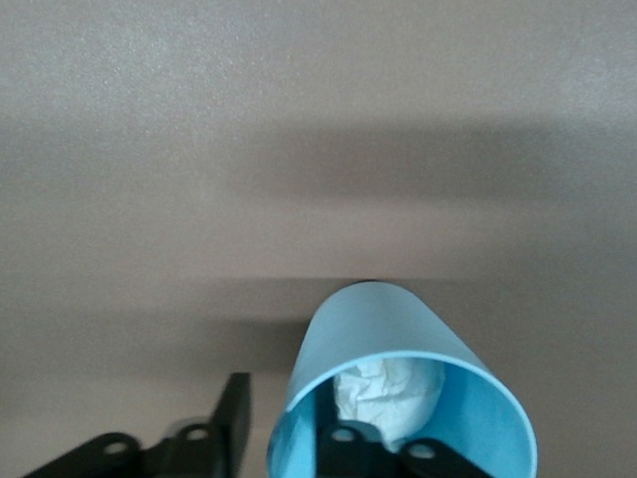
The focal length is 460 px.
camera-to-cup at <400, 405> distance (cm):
17
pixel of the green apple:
Green apple not found
